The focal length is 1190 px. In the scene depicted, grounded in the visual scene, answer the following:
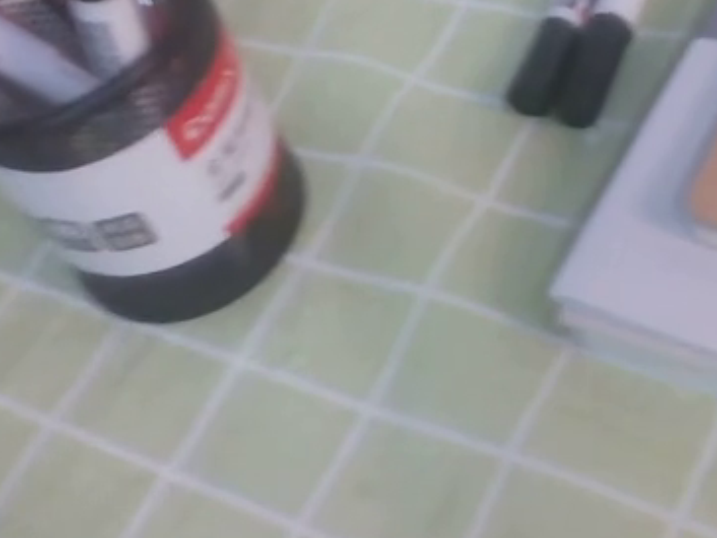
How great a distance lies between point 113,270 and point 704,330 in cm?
17.4

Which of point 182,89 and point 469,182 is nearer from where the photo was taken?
point 182,89

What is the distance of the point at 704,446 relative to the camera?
30.2 centimetres

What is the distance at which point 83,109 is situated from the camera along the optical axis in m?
0.309

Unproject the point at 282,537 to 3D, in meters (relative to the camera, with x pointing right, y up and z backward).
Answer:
(-0.020, -0.073, -0.322)

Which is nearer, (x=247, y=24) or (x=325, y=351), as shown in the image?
(x=325, y=351)

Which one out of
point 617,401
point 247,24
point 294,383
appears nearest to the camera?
point 617,401

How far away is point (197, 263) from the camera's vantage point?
36.1cm

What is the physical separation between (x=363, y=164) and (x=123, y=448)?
11.9cm

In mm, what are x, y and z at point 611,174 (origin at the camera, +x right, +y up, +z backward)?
(77, 29, -361)

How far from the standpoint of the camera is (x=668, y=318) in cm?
30.1

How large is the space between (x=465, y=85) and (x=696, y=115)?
9.1 centimetres

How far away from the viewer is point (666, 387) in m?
0.314

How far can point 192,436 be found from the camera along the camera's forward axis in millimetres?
349

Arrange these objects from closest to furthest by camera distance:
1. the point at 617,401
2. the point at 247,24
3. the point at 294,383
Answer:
the point at 617,401, the point at 294,383, the point at 247,24

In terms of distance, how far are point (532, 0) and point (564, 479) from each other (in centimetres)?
18.2

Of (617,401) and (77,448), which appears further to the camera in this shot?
(77,448)

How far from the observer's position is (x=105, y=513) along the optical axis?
34.3cm

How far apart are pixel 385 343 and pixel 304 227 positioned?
0.184 feet

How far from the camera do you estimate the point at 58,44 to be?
0.334m

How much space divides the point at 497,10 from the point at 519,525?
0.631 feet

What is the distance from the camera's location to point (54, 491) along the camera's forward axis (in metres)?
0.352

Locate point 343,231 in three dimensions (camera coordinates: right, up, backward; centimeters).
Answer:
(-0.5, 1.2, -37.9)
